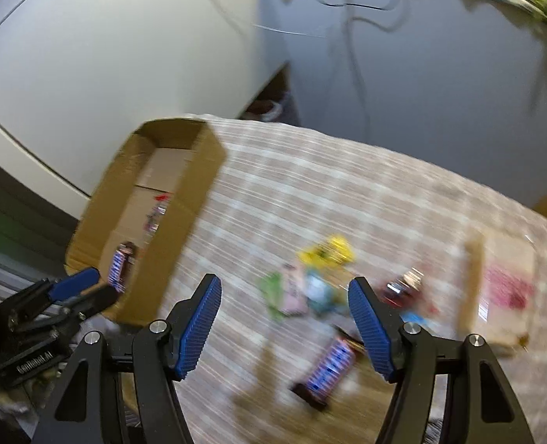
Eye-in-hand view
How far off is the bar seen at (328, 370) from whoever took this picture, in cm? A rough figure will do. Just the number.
16
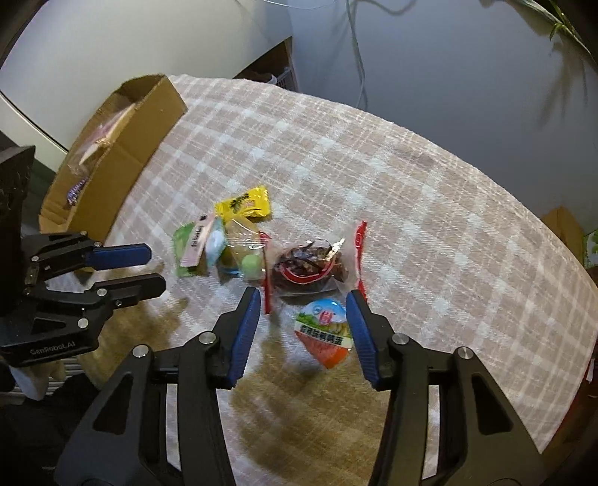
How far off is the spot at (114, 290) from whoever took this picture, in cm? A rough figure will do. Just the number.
10
